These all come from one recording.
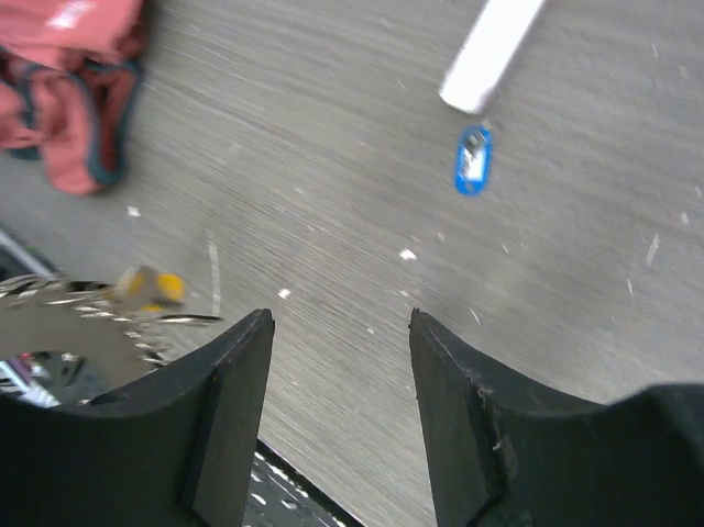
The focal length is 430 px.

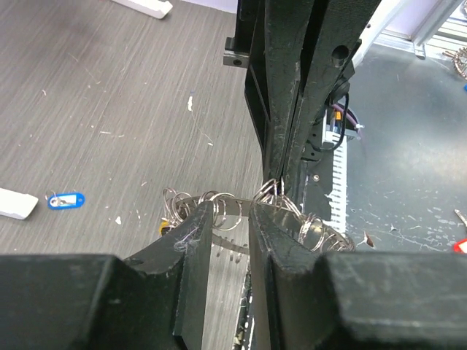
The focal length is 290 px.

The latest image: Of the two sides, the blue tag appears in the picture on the left.
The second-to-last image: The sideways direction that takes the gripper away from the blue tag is left.
